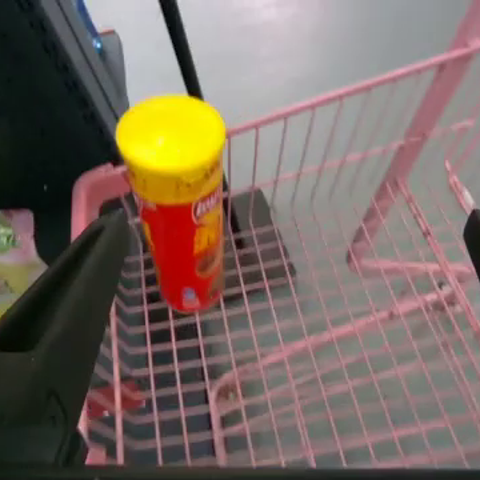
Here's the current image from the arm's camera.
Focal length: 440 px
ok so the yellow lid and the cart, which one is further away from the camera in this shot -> cart
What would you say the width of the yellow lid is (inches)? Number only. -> 2.4
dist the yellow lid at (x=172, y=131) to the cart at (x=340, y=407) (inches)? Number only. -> 31.5
